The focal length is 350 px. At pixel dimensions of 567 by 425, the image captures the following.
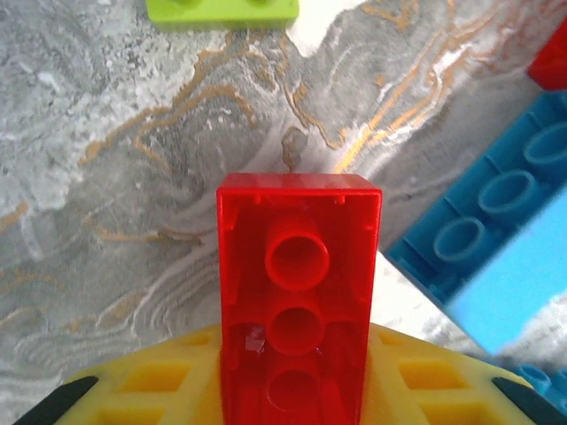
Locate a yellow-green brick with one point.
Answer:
(221, 9)

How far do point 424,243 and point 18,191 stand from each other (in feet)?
0.349

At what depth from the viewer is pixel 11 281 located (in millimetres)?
90

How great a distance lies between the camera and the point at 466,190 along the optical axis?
97 mm

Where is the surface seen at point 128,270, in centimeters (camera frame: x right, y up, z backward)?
(-4.3, -1.5, -9.3)

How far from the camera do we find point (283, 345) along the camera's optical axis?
7.3 cm

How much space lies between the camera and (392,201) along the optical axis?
0.098 metres

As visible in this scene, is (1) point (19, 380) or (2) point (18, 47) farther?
(1) point (19, 380)

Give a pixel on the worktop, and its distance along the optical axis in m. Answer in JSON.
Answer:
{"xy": [133, 177], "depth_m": 0.087}

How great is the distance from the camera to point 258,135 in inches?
3.49

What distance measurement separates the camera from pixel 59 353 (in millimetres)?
97

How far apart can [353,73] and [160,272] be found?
7.3cm

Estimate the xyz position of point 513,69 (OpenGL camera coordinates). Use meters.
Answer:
(0.061, 0.039, -0.093)

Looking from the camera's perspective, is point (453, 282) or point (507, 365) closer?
point (453, 282)

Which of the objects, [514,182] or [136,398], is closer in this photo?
[136,398]

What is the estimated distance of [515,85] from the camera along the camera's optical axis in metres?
0.094

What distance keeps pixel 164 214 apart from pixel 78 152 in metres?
0.025

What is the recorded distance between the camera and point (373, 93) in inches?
3.53

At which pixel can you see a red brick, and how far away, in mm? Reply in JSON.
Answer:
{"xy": [299, 292], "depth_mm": 75}

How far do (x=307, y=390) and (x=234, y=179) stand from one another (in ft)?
0.162
